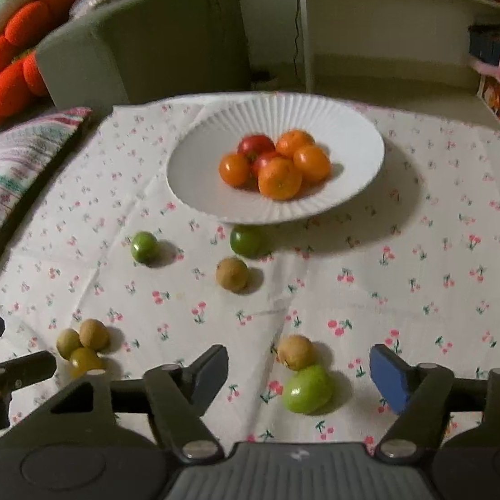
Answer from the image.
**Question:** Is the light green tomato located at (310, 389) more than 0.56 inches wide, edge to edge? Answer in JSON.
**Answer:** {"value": true}

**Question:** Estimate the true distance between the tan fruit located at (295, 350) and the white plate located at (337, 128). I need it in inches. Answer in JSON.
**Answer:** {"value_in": 9.5}

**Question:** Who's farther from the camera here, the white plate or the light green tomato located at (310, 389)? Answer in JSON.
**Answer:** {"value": "white plate"}

